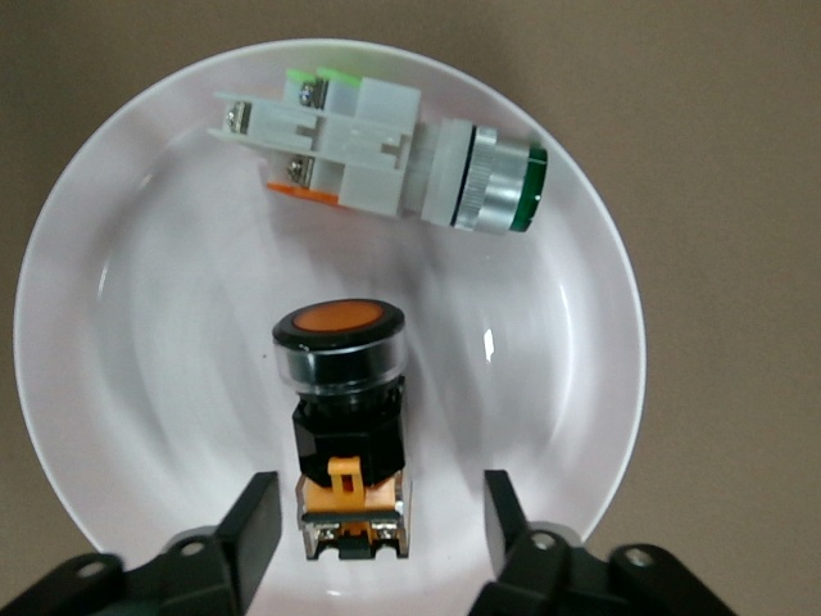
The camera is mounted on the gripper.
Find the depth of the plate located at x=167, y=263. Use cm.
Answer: 15.7
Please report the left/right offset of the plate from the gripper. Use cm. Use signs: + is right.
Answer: -6.7
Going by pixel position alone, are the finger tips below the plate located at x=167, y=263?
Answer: yes
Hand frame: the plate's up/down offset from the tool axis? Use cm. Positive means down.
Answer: -7.5
